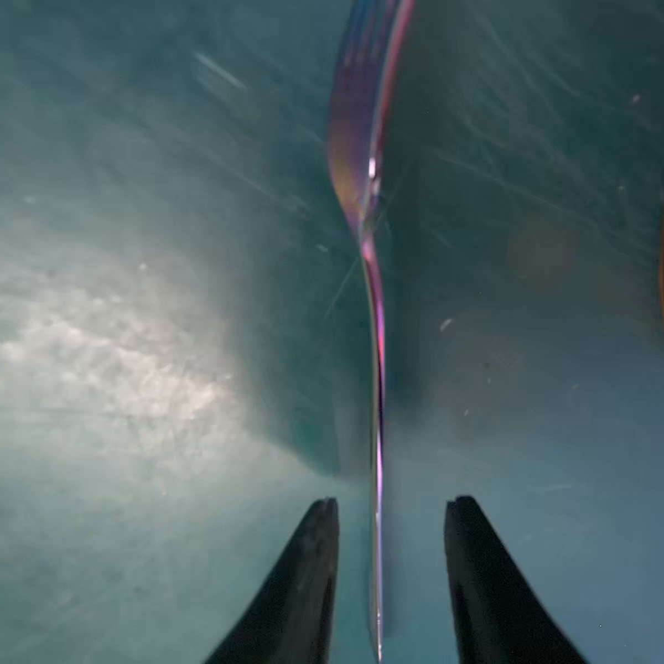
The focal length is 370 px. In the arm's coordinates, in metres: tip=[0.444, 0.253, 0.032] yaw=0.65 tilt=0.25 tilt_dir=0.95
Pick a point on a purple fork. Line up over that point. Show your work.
Purple fork: pixel (368, 56)
Going straight down, the gripper lands at: (385, 480)
Gap right in the image: about -0.006 m
Gap up in the image: about 0.100 m
Image right, in the arm's axes = (cos(yaw), sin(yaw)) = (cos(0.65), sin(0.65)) = (0.796, 0.605)
Image up, in the arm's axes = (-sin(yaw), cos(yaw)) = (-0.605, 0.796)
Move = gap right * image right + gap up * image up = -0.006 * (0.796, 0.605) + 0.100 * (-0.605, 0.796) = (-0.065, 0.076) m
Target = tip + move = (0.444, 0.253) + (-0.065, 0.076) = (0.379, 0.329) m
Length of the move = sqrt((-0.065)^2 + 0.076^2) = 0.100 m
Lined up already (within 0.02 m)? 0.100 >= 0.02, so no
